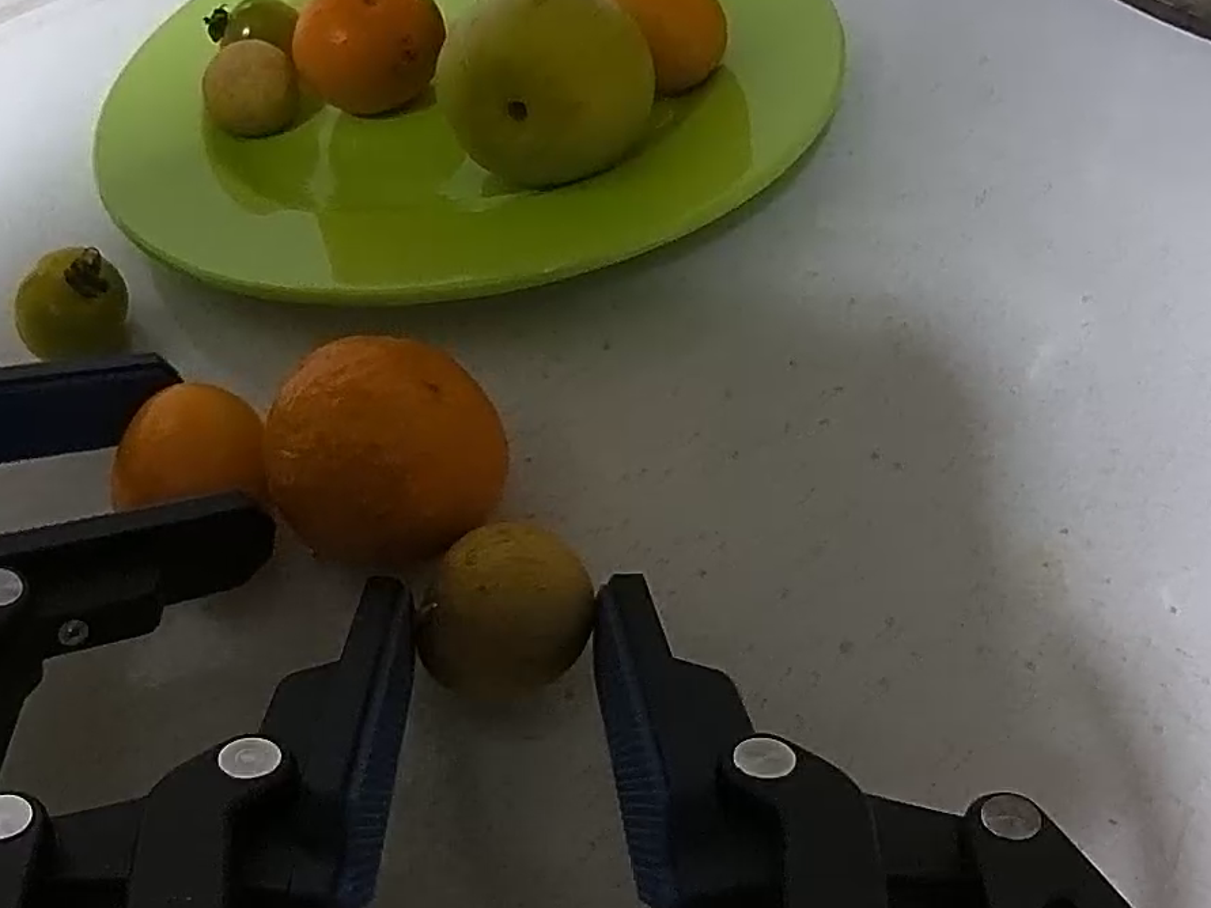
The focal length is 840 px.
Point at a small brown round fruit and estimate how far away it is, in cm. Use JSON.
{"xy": [245, 79], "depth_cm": 21.3}
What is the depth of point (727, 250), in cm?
18.4
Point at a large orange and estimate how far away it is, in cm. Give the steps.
Location: (381, 442)
Opposite edges: (265, 451), (507, 451)
Size in pixels = 507 − 265 = 242 px
Actual size ≈ 3.9 cm
Depth = focal length × actual size ÷ size in pixels = 840 × 3.9 ÷ 242 = 13.5 cm
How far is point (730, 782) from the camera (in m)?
0.07
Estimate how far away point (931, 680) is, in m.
0.12
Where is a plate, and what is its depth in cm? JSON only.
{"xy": [336, 208], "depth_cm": 20.1}
